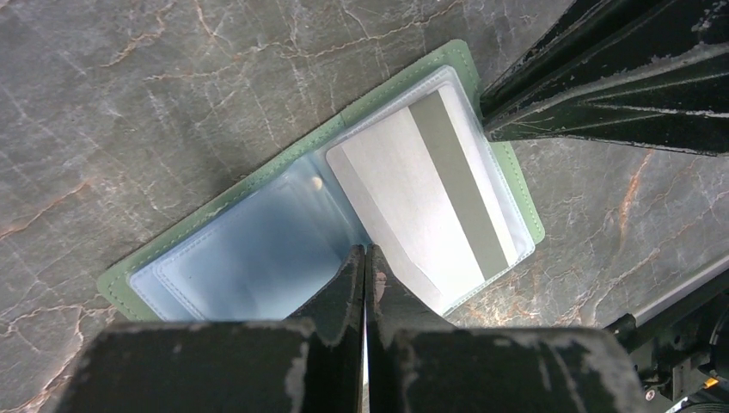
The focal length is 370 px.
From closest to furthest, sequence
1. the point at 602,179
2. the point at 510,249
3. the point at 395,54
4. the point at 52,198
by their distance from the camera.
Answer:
the point at 52,198
the point at 395,54
the point at 510,249
the point at 602,179

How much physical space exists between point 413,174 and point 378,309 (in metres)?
0.074

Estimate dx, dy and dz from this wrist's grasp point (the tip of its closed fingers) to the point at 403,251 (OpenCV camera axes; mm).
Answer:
(16, -1, 4)

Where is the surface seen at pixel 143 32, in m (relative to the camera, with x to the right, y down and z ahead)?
(-0.070, -0.055, 0.115)

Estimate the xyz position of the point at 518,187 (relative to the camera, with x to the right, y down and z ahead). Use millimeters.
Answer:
(71, -10, 176)

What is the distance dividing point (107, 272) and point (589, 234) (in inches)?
8.87

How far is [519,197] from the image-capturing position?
0.582 feet

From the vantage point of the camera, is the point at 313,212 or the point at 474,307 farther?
the point at 474,307

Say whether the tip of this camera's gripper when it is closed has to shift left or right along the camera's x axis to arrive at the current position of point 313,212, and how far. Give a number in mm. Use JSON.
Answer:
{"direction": "left", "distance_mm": 20}

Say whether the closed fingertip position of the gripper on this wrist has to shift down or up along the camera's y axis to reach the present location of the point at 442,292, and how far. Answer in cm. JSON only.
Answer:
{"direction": "down", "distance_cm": 1.8}

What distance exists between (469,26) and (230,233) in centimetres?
12.6

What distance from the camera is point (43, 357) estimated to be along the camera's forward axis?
0.123 metres

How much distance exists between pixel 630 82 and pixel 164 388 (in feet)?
0.375

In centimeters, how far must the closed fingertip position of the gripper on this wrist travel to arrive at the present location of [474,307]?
7.2

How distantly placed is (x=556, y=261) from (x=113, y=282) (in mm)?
202

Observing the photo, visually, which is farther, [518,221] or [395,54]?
[518,221]

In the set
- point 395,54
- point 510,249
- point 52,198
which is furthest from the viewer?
point 510,249

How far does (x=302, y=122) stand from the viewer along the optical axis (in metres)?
0.137

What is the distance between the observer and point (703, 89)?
0.102 m

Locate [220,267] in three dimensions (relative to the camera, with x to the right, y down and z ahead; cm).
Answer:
(-5.4, 2.1, 13.4)

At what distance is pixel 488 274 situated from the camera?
0.169 meters

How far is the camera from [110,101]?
115 mm

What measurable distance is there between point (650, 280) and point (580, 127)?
0.167m

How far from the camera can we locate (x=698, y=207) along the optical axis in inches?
9.30

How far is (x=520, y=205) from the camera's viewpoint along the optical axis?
178 millimetres

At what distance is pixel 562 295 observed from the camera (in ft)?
0.680
